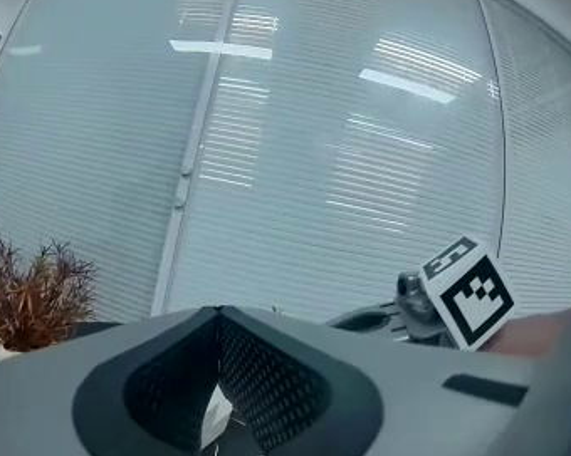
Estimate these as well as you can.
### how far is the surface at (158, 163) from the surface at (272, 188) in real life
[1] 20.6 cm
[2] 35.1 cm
2

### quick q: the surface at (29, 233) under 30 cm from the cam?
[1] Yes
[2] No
2

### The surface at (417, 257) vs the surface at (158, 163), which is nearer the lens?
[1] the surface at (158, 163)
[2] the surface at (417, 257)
1

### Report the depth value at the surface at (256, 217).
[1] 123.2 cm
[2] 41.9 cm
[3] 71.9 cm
3

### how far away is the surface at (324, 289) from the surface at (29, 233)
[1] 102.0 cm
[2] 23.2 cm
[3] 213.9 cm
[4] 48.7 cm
1

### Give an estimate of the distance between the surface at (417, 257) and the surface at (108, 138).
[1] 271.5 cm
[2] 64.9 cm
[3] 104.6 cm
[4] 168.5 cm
3

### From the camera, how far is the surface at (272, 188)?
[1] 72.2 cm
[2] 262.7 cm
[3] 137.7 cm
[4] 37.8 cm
1

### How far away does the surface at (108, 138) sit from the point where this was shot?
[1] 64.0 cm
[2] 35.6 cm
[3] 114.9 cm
1

